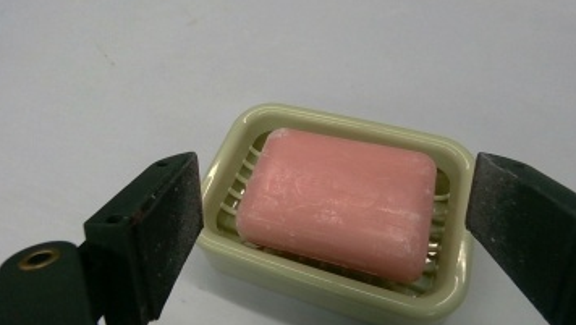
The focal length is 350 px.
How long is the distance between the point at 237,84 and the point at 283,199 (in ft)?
0.419

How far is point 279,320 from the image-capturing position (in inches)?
6.32

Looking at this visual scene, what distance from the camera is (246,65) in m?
0.254

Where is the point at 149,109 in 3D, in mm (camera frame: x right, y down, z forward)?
(-94, -37, 245)

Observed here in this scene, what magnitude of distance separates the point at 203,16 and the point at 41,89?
135 mm

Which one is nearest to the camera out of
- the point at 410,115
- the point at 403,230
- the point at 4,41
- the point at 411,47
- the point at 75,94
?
the point at 403,230

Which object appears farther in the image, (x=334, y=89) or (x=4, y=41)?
(x=4, y=41)

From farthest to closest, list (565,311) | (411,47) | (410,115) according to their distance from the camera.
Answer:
(411,47)
(410,115)
(565,311)

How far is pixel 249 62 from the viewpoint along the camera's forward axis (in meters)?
0.256

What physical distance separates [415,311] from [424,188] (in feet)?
0.152

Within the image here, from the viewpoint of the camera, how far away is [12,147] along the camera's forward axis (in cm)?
24.5

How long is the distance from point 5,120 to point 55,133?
48 millimetres

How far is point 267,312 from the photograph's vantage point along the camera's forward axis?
163 mm

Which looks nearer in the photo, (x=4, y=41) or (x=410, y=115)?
(x=410, y=115)

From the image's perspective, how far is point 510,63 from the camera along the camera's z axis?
0.723ft

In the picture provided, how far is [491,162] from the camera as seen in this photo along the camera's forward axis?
0.087 metres

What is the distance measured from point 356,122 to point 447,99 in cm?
7.8

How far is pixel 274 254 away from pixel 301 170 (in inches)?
1.47

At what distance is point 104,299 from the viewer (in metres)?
0.067

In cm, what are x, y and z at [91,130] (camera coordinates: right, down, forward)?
(-13.2, -2.2, 24.3)

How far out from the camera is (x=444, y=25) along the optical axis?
24.8cm

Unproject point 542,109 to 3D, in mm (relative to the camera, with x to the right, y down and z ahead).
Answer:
(151, -32, 199)
